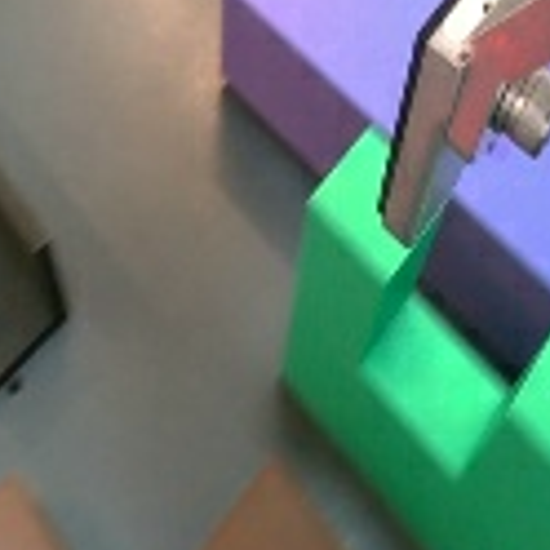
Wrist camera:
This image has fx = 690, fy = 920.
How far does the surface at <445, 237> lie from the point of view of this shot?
28.8 cm
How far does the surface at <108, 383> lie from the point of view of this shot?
28.7 cm
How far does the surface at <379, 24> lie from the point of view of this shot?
30.1 cm
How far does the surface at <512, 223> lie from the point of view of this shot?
26.8 cm
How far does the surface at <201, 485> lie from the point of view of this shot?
27.6 cm
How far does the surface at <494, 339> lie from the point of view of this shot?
30.1 cm
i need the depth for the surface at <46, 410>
28.0 cm
